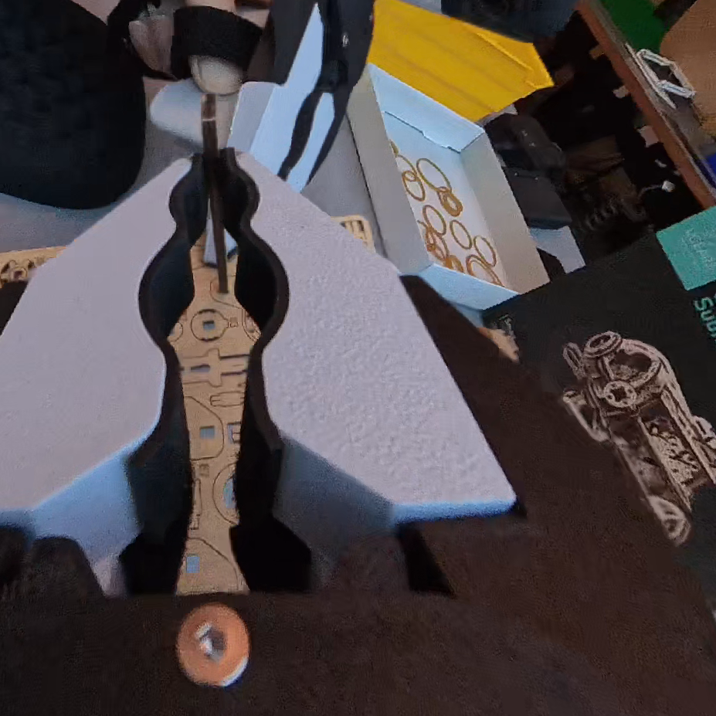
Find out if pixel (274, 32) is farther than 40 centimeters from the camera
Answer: No
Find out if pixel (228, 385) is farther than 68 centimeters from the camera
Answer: No
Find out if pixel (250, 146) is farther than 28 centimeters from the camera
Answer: No
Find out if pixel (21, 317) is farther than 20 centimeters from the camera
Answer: No
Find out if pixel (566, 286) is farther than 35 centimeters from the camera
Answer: Yes
